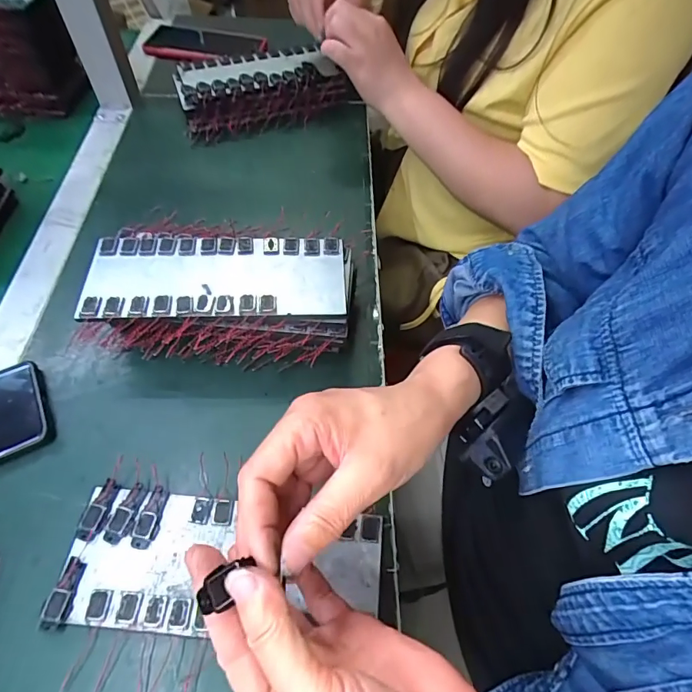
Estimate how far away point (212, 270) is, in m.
0.352
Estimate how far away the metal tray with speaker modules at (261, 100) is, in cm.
58.4
